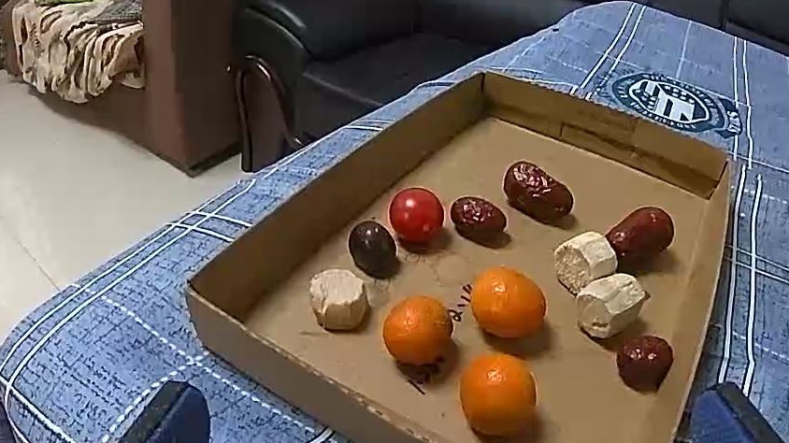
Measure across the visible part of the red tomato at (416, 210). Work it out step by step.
Actual size ≈ 3.1 cm
Edge pixels: (416, 188), (416, 245)
Size in pixels = 245 − 188 = 57 px
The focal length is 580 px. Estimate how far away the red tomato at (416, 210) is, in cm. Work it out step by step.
Depth = focal length × actual size / size in pixels = 580 × 3.1 / 57 = 31.5 cm
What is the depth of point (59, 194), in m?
1.523
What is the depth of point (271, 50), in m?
1.416
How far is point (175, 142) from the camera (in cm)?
157.0
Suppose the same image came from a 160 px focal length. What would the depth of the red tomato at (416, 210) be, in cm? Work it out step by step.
Depth = focal length × actual size / size in pixels = 160 × 3.1 / 57 = 8.7 cm
